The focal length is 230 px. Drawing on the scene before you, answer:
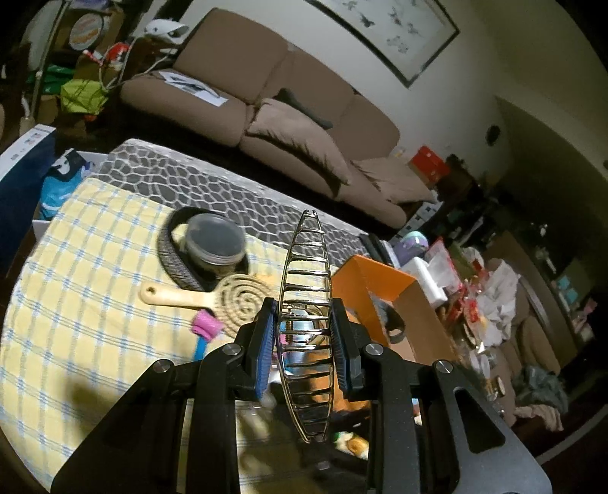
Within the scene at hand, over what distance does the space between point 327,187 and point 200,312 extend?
3.103ft

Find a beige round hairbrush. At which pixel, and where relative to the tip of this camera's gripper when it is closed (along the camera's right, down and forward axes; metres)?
(231,296), offset (-0.087, 0.028, 0.148)

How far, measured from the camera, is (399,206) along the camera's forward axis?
4.971ft

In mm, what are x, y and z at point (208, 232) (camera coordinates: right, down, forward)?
(-117, -18, 278)

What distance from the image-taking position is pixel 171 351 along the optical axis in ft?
0.673

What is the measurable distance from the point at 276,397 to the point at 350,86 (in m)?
1.712

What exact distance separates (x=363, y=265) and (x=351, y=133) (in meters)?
1.365

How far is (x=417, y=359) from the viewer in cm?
45.8

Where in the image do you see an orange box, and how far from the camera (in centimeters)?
(384, 281), 50.4 centimeters

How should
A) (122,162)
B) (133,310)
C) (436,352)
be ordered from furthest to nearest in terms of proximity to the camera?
(436,352) → (122,162) → (133,310)

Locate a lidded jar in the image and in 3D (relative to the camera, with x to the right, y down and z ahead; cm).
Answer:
(214, 243), at (-10.7, -0.4, 27.3)

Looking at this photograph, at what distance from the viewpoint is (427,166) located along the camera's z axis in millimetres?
2041

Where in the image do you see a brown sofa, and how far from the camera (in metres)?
(304, 99), 1.280 metres

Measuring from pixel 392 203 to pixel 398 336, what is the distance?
1.201 metres

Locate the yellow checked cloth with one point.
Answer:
(95, 274)

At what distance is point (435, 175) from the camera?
2.063 m

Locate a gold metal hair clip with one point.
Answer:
(306, 274)

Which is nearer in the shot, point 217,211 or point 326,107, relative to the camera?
point 217,211

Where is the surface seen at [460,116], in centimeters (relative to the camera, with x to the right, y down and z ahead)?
(160.7, -132.0, 170.3)

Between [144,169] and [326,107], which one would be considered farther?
[326,107]

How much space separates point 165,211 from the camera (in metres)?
0.328

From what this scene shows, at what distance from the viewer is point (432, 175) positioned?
2080 mm

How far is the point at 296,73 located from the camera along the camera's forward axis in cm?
117.5
